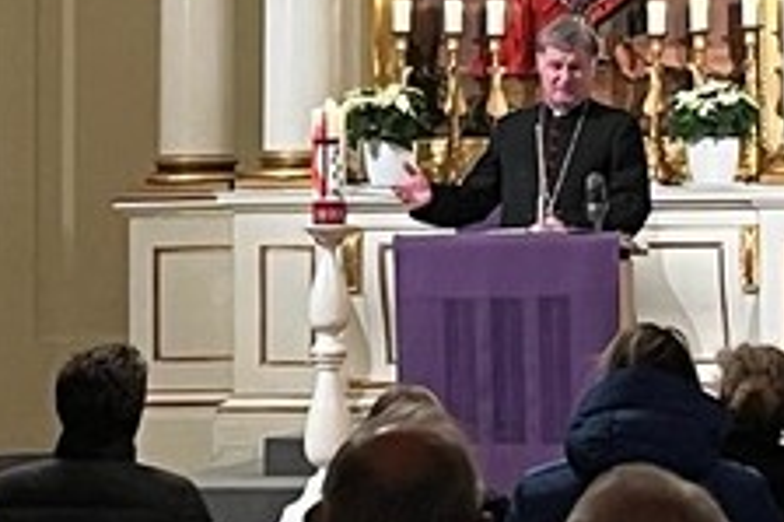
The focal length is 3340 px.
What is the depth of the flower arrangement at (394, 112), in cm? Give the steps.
Edges: (344, 117), (434, 117)
Actual span ≈ 34.3 cm
Span in the image = 434 − 344 = 90 px
Depth = focal length × actual span / span in the image = 3340 × 34.3 / 90 = 1272.9 cm
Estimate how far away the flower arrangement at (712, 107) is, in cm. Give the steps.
Edges: (666, 111), (759, 111)
Actual span ≈ 34.7 cm
Span in the image = 759 − 666 = 93 px
Depth = focal length × actual span / span in the image = 3340 × 34.7 / 93 = 1246.2 cm
